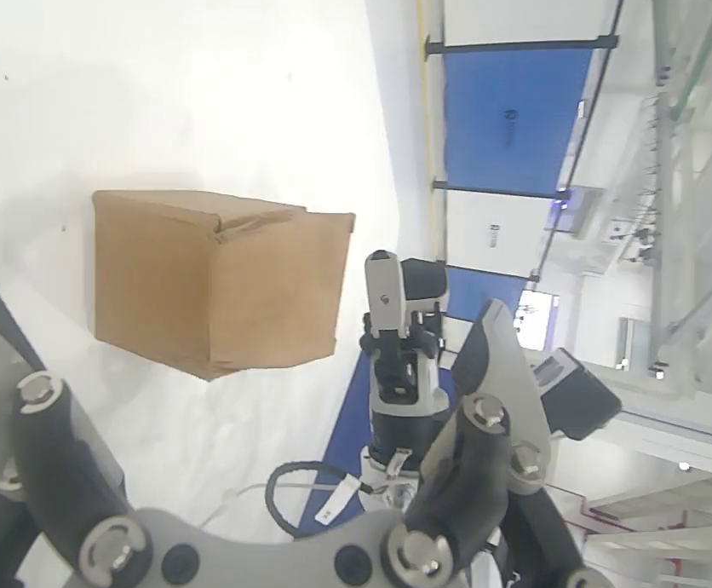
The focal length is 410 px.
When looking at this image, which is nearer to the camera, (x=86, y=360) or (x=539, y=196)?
(x=86, y=360)

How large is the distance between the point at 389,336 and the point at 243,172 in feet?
0.528

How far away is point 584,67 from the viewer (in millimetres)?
2874

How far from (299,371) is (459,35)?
3179 millimetres

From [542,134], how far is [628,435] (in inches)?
201.95

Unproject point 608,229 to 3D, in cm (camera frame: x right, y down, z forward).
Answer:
(365.9, -94.5, 663.1)

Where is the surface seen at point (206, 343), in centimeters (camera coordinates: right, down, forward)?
(-6.3, 2.1, 16.6)

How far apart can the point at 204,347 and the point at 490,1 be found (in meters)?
3.268

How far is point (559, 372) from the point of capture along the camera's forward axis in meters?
0.263

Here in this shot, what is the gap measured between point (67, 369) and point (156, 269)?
3.16 inches

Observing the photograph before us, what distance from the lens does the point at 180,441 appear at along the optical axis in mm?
295

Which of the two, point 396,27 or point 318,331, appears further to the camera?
point 396,27

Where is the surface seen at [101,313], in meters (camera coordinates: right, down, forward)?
(-0.130, 0.010, 0.191)

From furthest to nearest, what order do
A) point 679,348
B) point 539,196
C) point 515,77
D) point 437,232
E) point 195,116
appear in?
1. point 679,348
2. point 437,232
3. point 539,196
4. point 515,77
5. point 195,116

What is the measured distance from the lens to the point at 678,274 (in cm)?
646.9

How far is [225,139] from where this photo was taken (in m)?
0.268

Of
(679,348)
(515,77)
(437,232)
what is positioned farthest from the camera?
(679,348)

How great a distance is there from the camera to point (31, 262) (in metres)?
0.157

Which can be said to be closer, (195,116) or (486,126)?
(195,116)

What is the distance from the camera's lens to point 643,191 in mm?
6391

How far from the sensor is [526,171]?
3770mm

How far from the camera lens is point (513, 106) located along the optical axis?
3.264m

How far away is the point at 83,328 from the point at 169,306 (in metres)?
0.065
